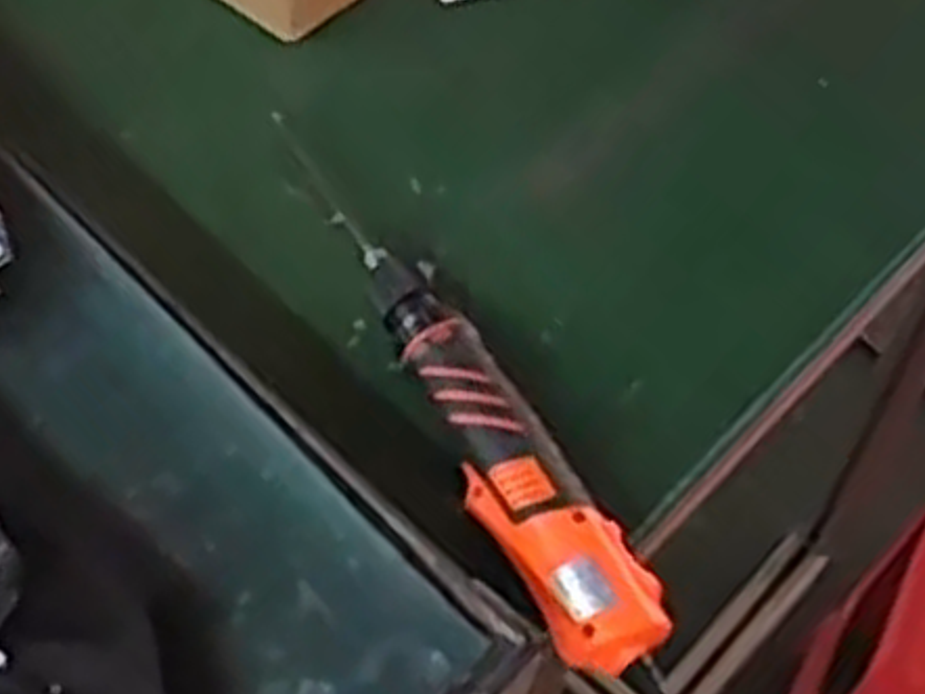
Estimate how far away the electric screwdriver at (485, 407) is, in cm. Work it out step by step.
Opposite edges: (276, 112), (631, 666)
Actual size across the line of sight ≈ 32.3 cm
Apparent size = √((631 - 276)² + (666 - 112)²) = 658 px
Focal length ≈ 1490 px
Distance from the camera = focal length · actual size / apparent size = 1490 · 32.3 / 658 = 73.1 cm
